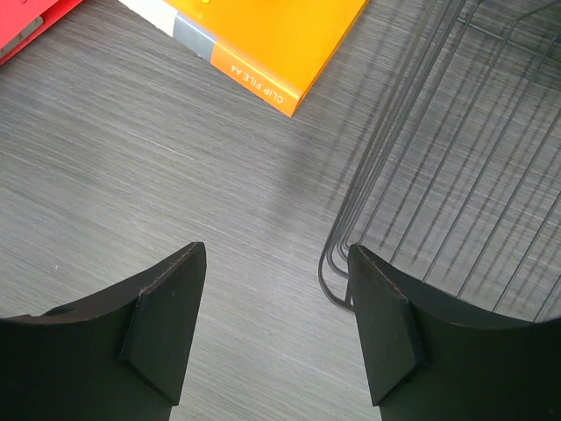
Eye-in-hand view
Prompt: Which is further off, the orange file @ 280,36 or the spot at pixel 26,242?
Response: spot at pixel 26,242

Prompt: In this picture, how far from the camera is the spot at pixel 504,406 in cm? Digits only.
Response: 5.2

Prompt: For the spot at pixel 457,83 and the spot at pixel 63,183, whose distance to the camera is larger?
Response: spot at pixel 63,183

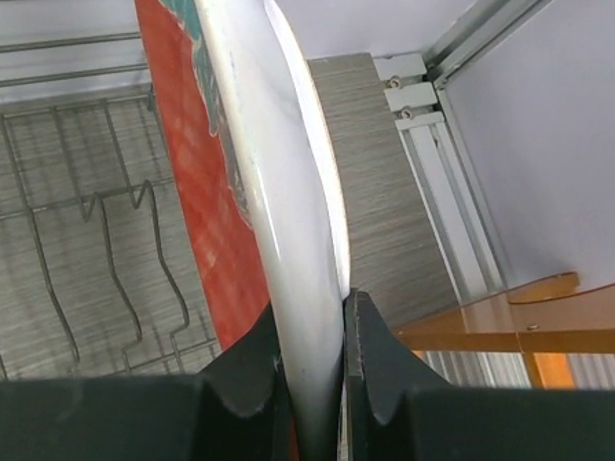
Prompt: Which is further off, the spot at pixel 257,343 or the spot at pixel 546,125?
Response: spot at pixel 546,125

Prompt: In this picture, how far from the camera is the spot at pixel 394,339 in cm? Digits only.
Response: 10.4

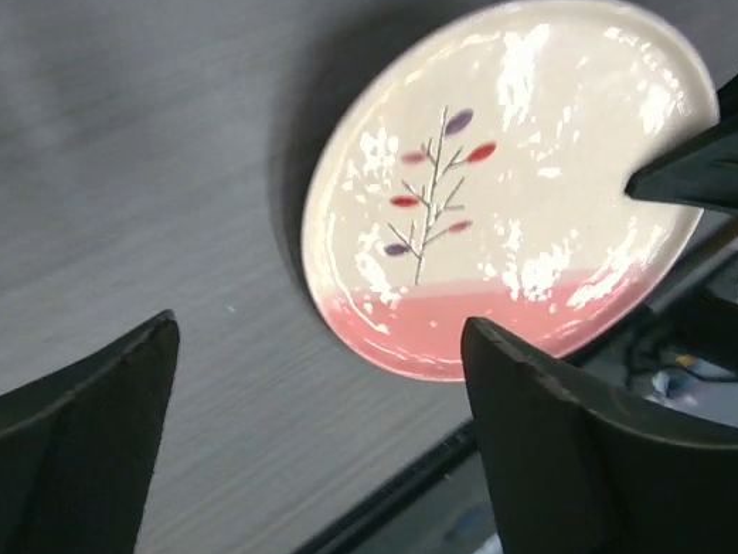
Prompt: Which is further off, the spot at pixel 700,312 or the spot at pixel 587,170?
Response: spot at pixel 700,312

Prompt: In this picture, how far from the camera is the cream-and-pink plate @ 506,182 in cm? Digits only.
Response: 28.3

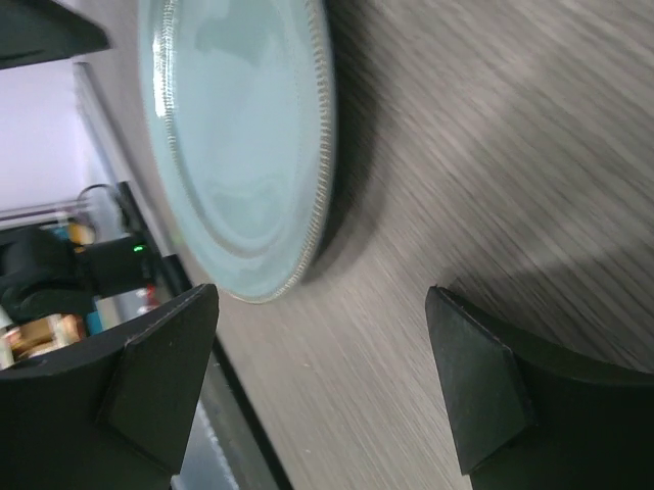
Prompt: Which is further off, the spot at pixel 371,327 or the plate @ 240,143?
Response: plate @ 240,143

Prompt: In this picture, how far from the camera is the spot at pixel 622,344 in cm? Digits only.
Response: 10.5

